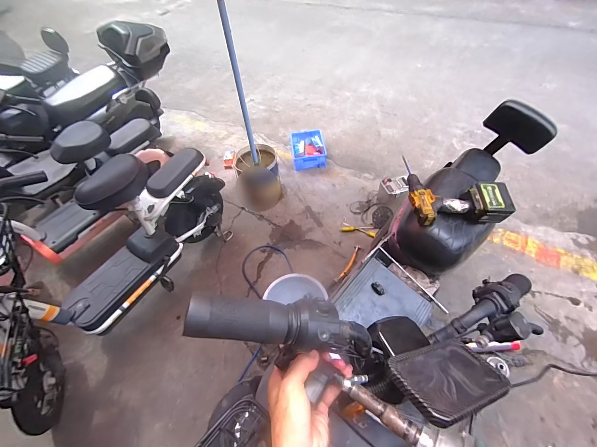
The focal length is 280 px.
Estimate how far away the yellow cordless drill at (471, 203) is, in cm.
88.6
